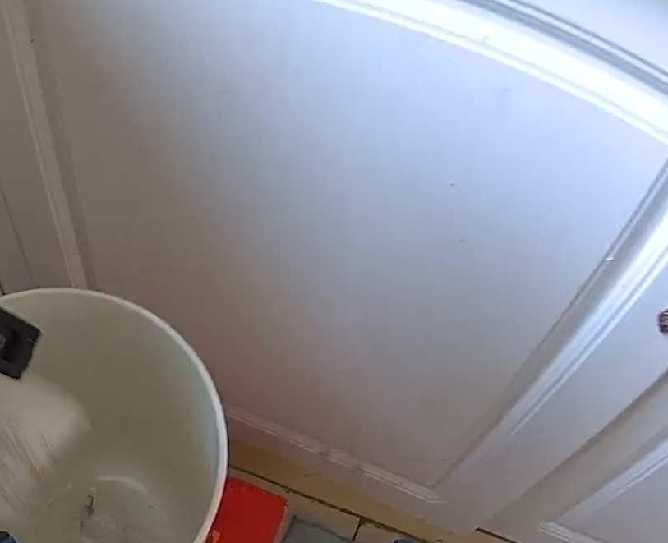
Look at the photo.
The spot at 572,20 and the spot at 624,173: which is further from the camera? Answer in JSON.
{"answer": "spot at 624,173"}
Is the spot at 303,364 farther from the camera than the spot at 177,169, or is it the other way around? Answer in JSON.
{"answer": "spot at 303,364"}
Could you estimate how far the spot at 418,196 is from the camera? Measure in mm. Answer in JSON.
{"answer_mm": 383}
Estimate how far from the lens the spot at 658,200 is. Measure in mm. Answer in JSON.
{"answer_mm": 317}
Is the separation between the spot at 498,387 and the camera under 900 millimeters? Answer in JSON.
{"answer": true}
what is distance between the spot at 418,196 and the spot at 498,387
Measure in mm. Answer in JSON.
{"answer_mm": 191}
